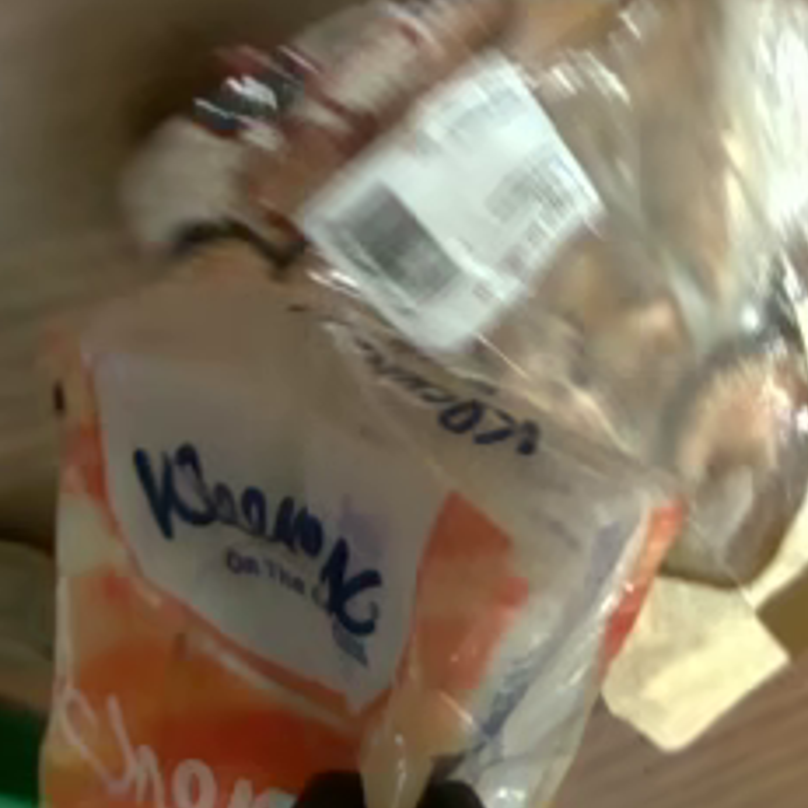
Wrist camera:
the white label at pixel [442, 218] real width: 4.7cm
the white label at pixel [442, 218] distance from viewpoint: 20.7cm
